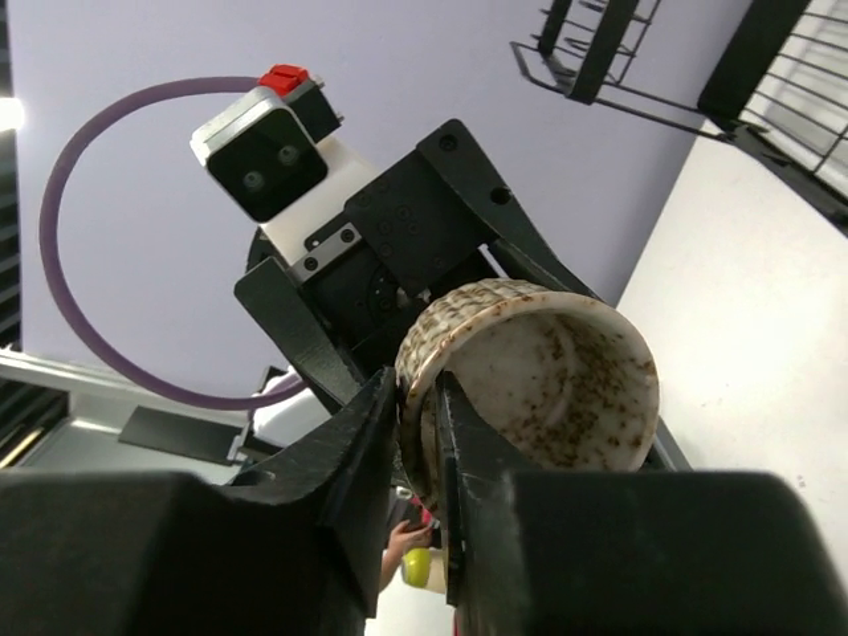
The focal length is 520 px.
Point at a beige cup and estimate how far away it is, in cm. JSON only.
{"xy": [551, 365], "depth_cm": 17.3}
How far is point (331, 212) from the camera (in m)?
0.236
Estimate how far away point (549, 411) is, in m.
0.176
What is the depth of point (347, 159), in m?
0.235
